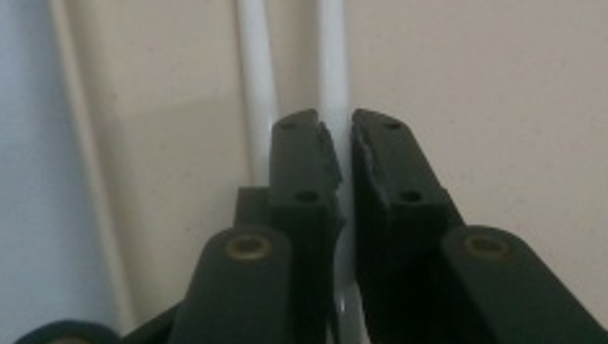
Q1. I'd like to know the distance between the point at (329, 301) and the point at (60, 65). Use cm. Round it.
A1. 8

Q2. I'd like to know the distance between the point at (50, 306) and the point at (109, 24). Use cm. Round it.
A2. 6

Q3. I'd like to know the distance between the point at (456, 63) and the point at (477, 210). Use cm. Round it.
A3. 4

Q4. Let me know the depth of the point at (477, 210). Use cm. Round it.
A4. 14

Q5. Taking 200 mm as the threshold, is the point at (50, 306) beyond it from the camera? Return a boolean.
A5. false

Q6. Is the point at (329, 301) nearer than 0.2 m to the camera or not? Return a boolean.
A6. true

